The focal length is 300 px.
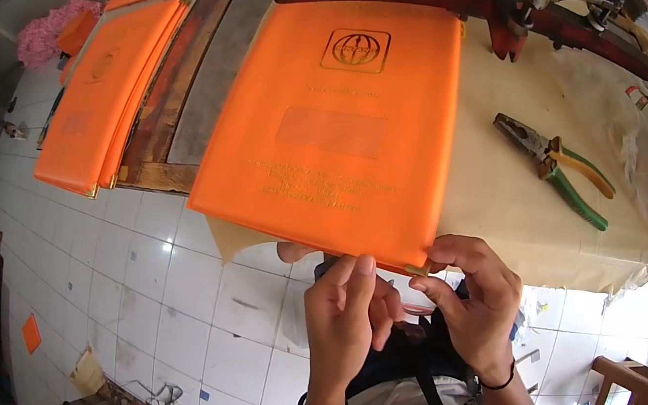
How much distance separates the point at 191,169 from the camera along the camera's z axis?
0.330m

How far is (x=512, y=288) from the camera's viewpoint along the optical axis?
0.626 ft

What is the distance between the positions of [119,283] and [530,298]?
6.233 feet

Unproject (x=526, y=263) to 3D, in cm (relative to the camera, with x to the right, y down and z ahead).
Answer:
(21.5, 6.0, 26.2)

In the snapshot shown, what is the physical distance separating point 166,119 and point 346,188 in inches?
10.62

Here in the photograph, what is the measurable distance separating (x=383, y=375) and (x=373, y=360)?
4.0cm

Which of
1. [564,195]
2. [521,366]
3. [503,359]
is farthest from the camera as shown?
[521,366]

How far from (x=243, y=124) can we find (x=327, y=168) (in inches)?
4.19

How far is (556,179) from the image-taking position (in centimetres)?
23.8

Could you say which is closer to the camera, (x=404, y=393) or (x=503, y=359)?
(x=503, y=359)

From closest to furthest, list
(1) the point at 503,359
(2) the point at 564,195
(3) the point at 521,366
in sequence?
(1) the point at 503,359 < (2) the point at 564,195 < (3) the point at 521,366

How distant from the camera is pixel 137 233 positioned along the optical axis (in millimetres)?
1286

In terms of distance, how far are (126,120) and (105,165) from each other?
0.069 m

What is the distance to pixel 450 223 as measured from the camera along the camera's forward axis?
0.269m

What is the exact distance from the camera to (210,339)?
112.5 centimetres

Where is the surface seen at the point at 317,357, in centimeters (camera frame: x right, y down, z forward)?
(-0.5, 12.7, 22.6)

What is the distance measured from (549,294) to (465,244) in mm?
1130

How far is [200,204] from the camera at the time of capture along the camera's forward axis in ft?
0.956

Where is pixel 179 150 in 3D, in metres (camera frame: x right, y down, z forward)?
(-0.174, -0.066, 0.334)

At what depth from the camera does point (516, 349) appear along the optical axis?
2.940 ft

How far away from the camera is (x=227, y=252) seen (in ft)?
3.976

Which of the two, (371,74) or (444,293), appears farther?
(371,74)

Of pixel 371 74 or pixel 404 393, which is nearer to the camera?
pixel 371 74
